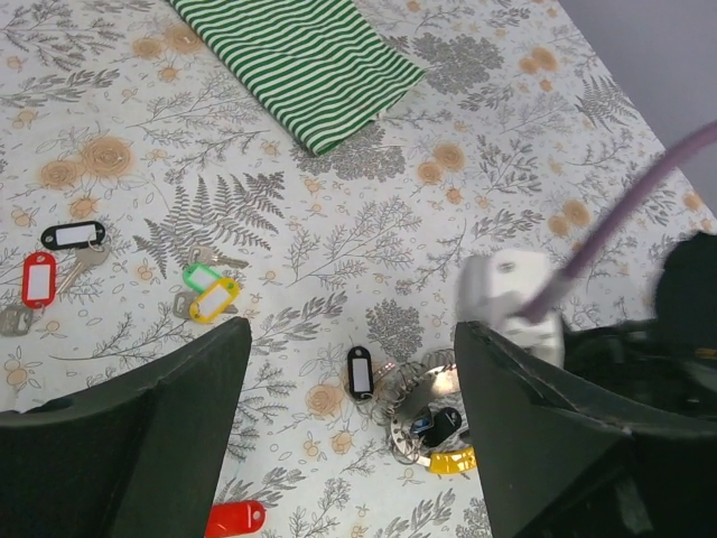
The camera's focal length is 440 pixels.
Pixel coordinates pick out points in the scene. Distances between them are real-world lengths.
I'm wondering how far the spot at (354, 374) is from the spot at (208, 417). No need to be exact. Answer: around 29 cm
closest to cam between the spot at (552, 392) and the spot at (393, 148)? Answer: the spot at (552, 392)
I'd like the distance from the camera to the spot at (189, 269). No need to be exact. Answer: around 38 cm
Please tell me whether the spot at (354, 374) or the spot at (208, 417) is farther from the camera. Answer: the spot at (354, 374)
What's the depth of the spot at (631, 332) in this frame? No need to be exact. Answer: around 24 cm
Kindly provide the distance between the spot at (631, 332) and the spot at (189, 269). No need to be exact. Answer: around 34 cm
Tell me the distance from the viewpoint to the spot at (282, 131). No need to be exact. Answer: around 47 cm
